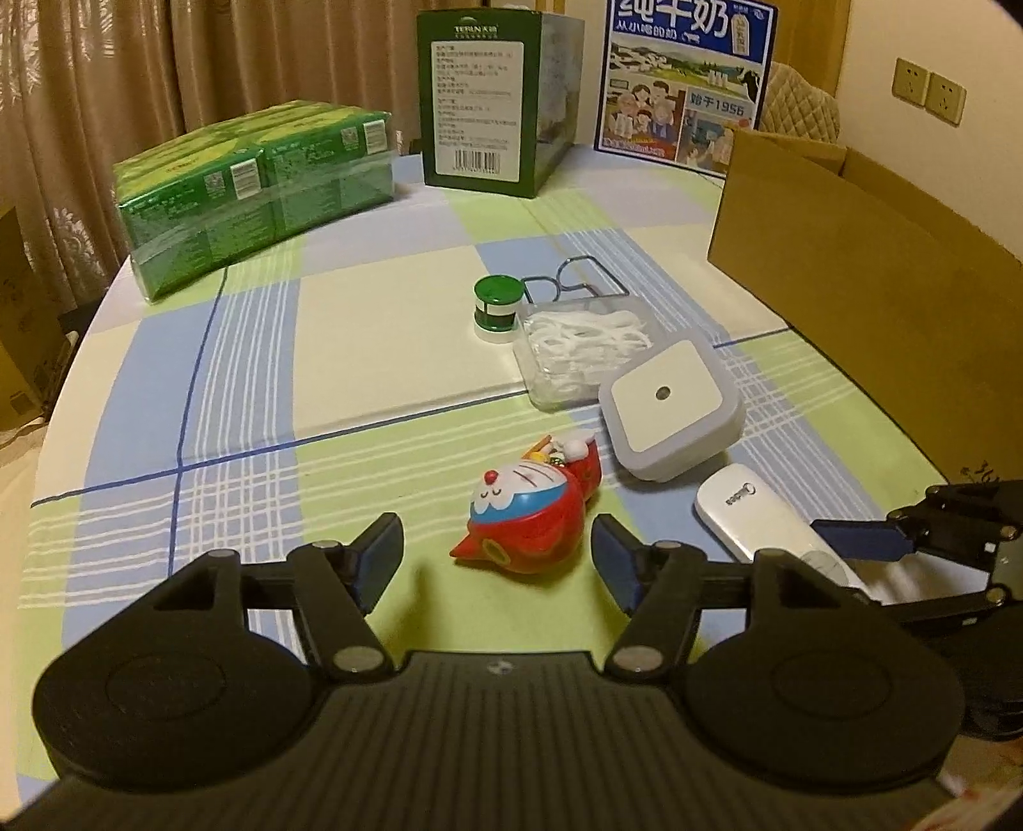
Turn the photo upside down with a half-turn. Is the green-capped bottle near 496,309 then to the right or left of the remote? right
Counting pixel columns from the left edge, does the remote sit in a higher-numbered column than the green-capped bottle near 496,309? yes
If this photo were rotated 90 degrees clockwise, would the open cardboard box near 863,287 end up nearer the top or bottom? bottom
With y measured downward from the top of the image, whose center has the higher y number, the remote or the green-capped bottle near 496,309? the remote
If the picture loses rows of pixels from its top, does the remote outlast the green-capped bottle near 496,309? yes
